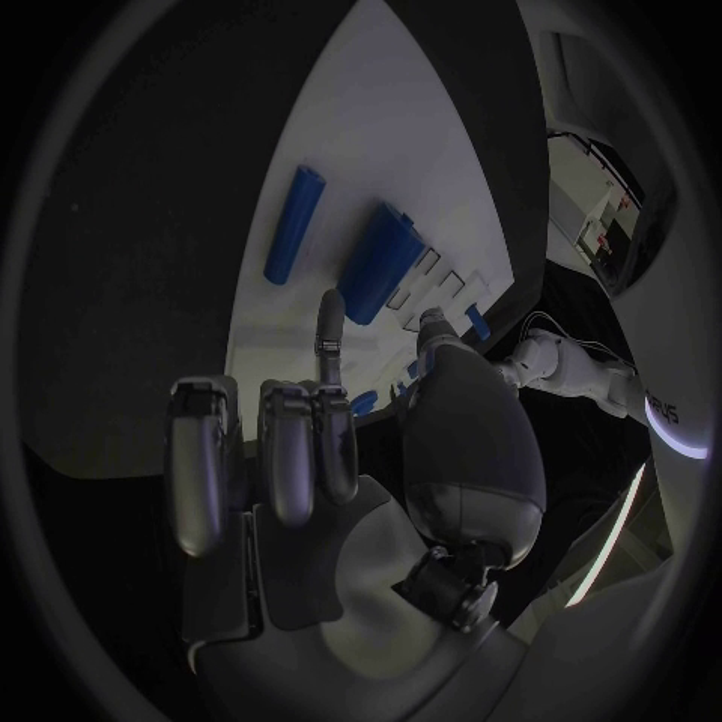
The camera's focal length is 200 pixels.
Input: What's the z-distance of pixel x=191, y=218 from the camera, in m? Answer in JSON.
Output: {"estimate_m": 0.071}
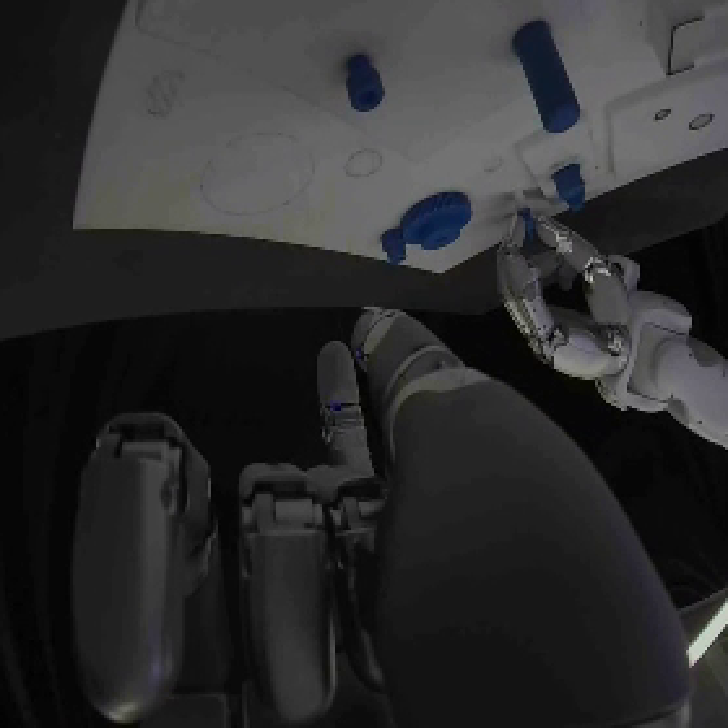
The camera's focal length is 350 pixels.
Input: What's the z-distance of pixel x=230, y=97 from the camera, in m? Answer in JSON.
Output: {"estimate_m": 0.128}
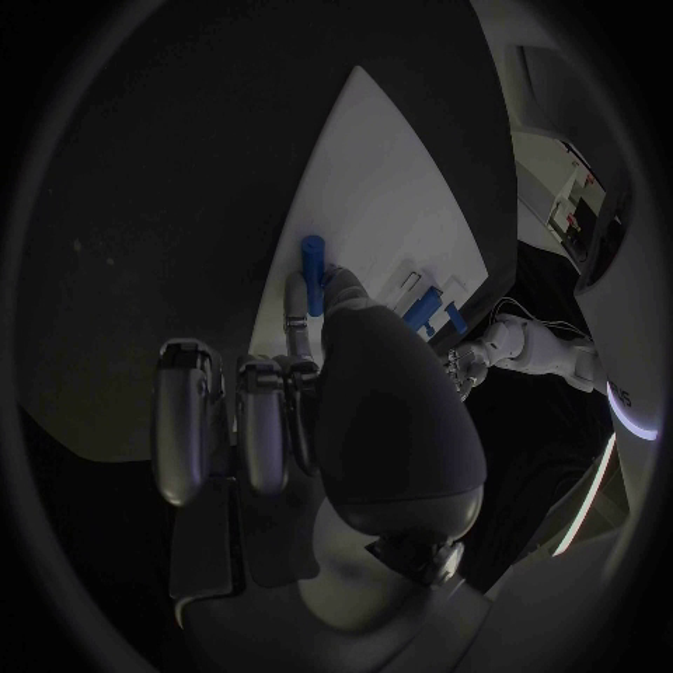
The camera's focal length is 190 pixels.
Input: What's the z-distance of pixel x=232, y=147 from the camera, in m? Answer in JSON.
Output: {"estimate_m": 0.062}
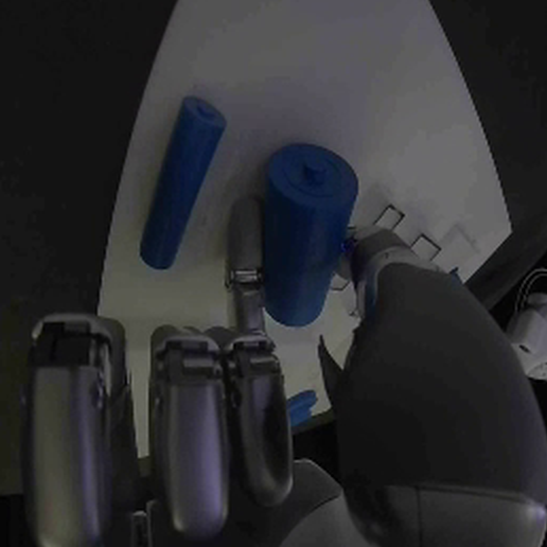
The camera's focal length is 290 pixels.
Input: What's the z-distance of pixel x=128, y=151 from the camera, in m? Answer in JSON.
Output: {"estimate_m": 0.086}
